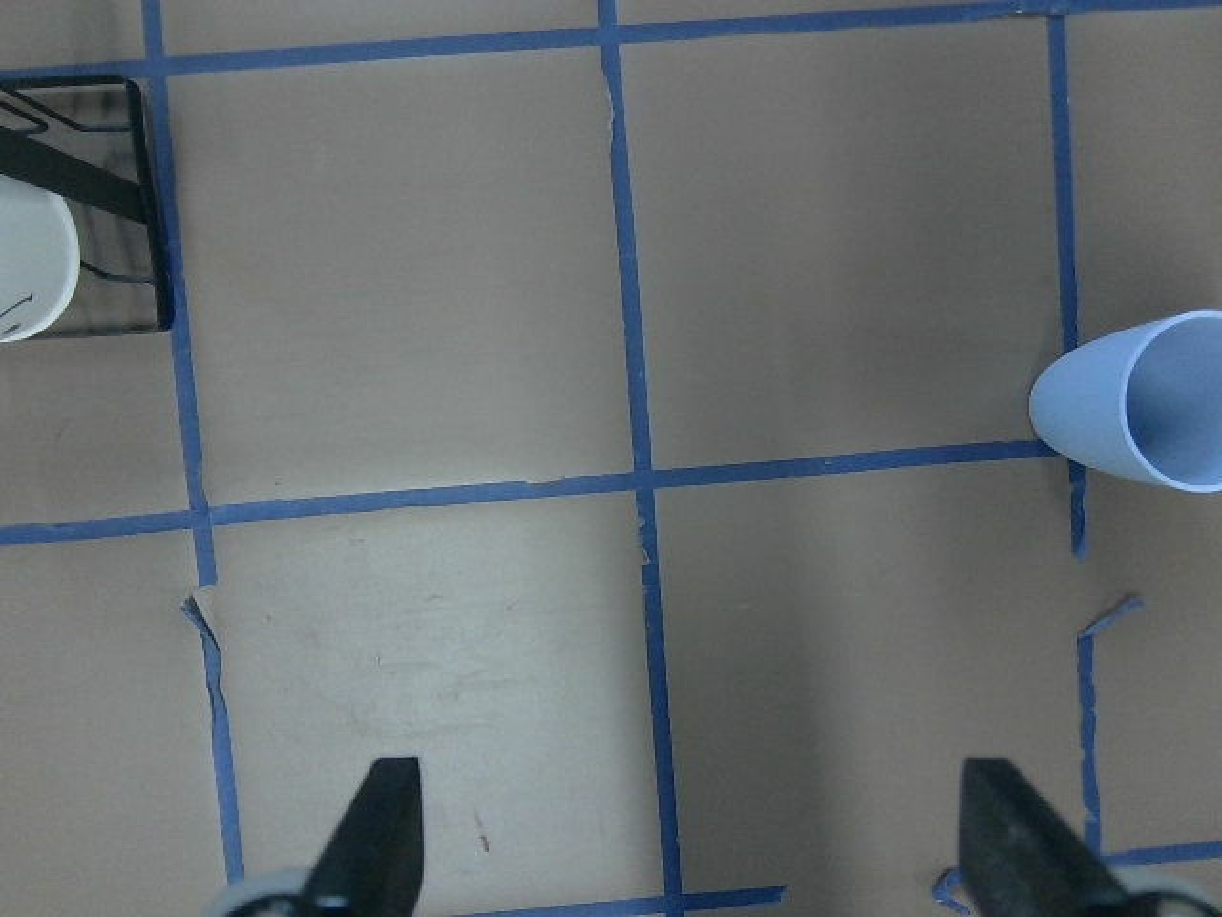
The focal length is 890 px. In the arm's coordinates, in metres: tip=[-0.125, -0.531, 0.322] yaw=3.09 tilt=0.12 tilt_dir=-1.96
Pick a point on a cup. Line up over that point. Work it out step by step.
Cup: at (1117, 421)
Going straight down, the gripper lands at: (621, 564)
Error right in the image: about 0.218 m
Error up in the image: about 0.070 m
Image right, in the arm's axes = (cos(yaw), sin(yaw)) = (cos(3.09), sin(3.09)) = (-0.999, 0.052)
Image up, in the arm's axes = (-sin(yaw), cos(yaw)) = (-0.052, -0.999)
Move = error right * image right + error up * image up = 0.218 * (-0.999, 0.052) + 0.070 * (-0.052, -0.999) = (-0.221, -0.059) m
Goal = tip + move = (-0.125, -0.531) + (-0.221, -0.059) = (-0.346, -0.590) m
Length of the move = sqrt((-0.221)^2 + (-0.059)^2) = 0.229 m
Already lined up (within 0.02 m)? 0.229 >= 0.02, so no
